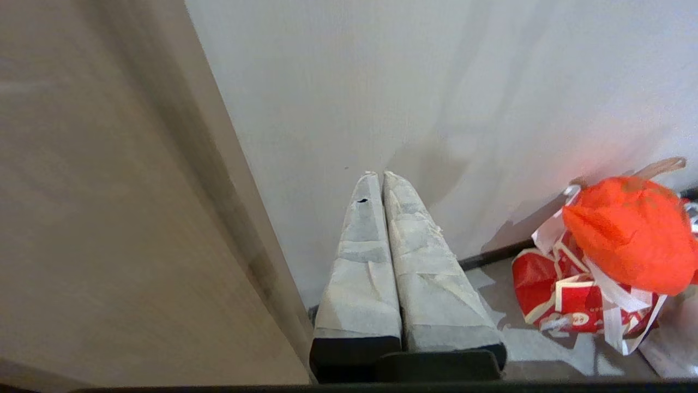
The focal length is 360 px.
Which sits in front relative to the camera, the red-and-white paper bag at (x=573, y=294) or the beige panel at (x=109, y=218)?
The beige panel
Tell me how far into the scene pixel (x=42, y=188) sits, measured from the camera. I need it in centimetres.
~15.2 cm
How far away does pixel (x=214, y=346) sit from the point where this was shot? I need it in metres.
~0.338 m
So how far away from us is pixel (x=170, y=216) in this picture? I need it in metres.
~0.188 m
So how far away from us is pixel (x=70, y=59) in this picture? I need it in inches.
~4.7 in
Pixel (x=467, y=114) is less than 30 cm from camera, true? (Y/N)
N
